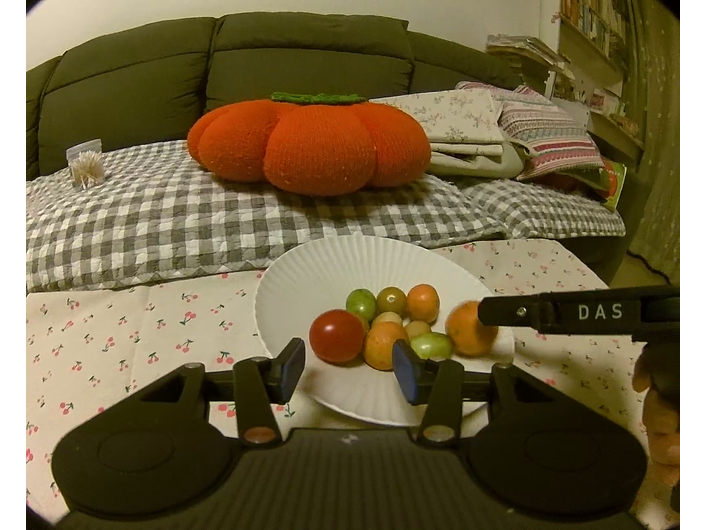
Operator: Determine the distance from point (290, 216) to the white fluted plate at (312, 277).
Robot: Approximately 0.101 m
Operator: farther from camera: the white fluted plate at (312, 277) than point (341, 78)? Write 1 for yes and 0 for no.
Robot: 0
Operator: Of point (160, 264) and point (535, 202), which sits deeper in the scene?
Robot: Point (535, 202)
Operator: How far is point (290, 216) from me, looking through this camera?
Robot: Approximately 0.338 m
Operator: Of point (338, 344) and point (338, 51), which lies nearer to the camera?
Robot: Point (338, 344)
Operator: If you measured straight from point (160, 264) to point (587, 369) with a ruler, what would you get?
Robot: Approximately 0.461 m
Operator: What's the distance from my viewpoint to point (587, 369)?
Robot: Approximately 0.231 m
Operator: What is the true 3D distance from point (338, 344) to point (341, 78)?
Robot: Approximately 0.774 m
